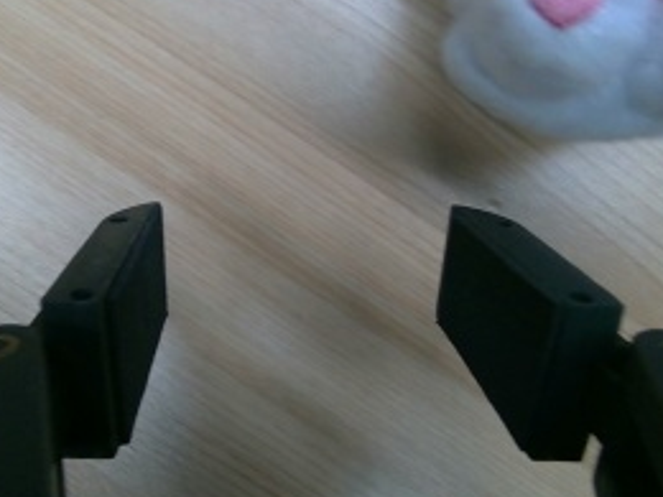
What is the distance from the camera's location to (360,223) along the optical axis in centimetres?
12.6

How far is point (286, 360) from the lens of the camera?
0.414ft

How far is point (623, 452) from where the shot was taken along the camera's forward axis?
2.84 inches

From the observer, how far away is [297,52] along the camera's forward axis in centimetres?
12.2

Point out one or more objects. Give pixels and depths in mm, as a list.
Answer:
- plush toy (613, 36): 83 mm

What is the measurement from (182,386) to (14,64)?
0.268 ft

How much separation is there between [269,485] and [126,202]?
7.2 centimetres

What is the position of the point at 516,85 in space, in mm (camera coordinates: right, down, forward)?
(29, -27, 93)

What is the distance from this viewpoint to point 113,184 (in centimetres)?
11.8

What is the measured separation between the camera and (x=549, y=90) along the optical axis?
0.299ft

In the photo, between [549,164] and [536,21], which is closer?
[536,21]

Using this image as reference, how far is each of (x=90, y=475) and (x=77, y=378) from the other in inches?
2.69

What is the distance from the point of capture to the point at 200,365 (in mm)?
124

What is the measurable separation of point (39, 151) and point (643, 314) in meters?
0.141

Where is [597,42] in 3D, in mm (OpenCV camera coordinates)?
(37, -30, 83)

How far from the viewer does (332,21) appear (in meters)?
0.122

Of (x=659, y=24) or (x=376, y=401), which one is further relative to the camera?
(x=376, y=401)
